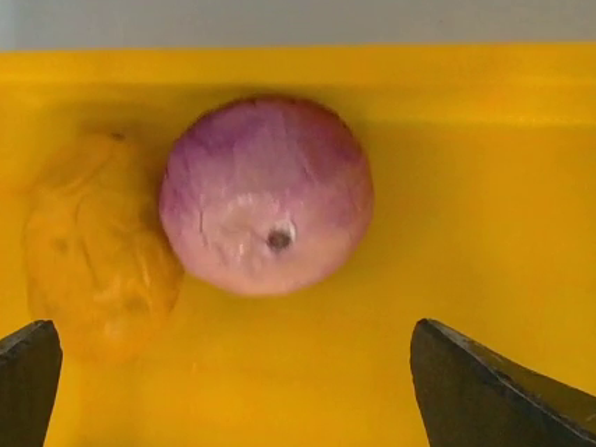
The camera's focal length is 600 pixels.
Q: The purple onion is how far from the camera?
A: 0.187 m
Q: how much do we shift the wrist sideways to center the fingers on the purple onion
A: right 0.010 m
